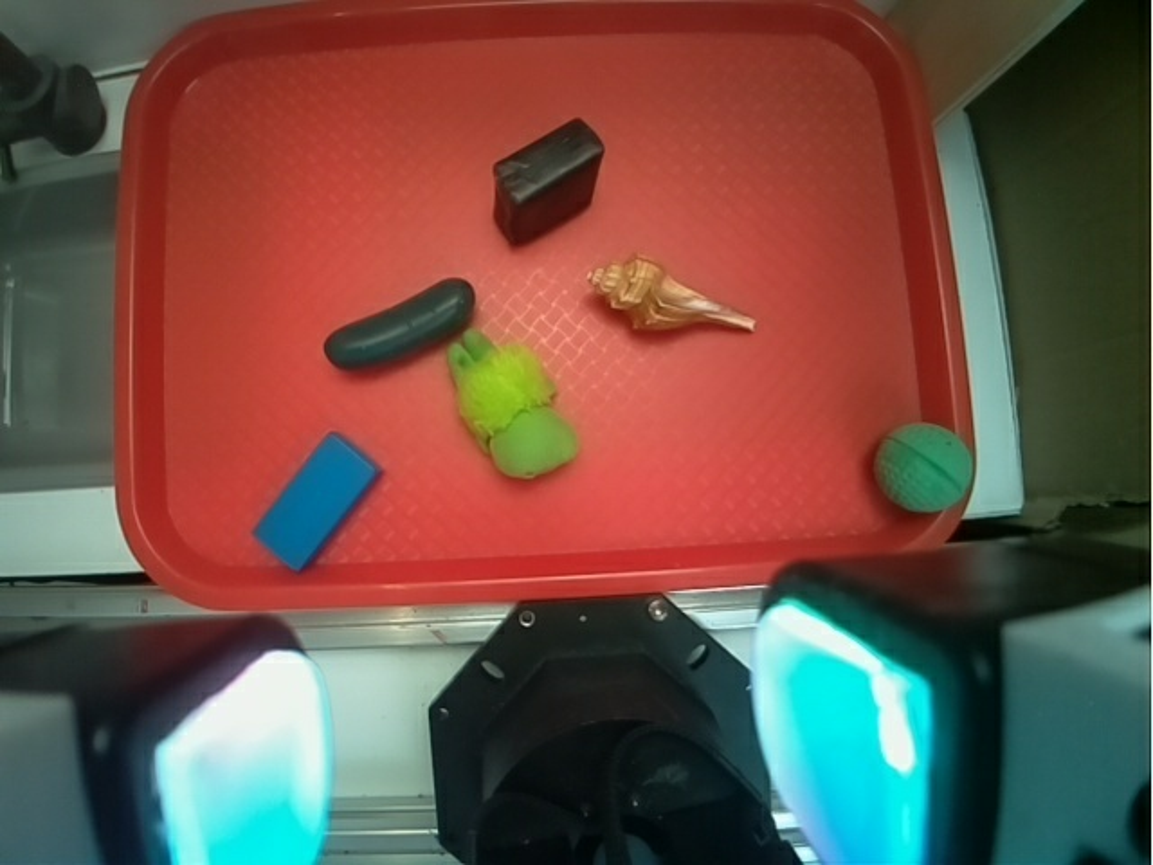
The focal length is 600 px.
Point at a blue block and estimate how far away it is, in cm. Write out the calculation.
Position in the image: (337, 473)
Endpoints: (275, 553), (357, 449)
Apparent span = sqrt((357 - 275)^2 + (553 - 449)^2) = 132 px
Real span ≈ 6.4 cm
Distance from the camera = focal length * real span / apparent span = 600 * 6.4 / 132 = 29.1 cm
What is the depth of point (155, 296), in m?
0.296
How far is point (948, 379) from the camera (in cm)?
29.8
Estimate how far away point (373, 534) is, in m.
0.293
